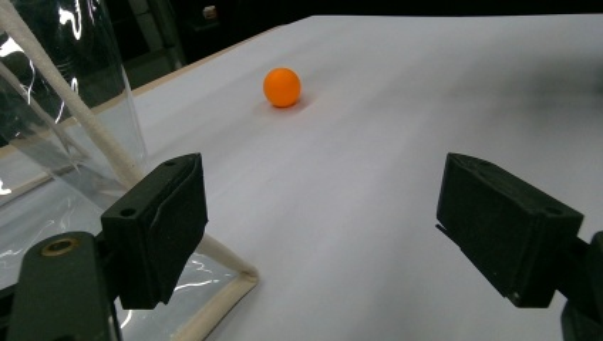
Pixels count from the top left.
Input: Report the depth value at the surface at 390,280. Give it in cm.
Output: The camera is 16.2 cm from the surface at 390,280.
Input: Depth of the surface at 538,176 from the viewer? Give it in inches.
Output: 8.2 in.
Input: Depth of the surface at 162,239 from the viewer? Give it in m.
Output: The surface at 162,239 sits about 0.075 m away.
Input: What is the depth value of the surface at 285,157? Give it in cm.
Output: About 26.4 cm from the camera.
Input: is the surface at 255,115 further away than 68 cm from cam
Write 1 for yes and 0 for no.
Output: 0
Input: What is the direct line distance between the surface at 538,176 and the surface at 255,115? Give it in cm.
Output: Somewhere around 25.2 cm.
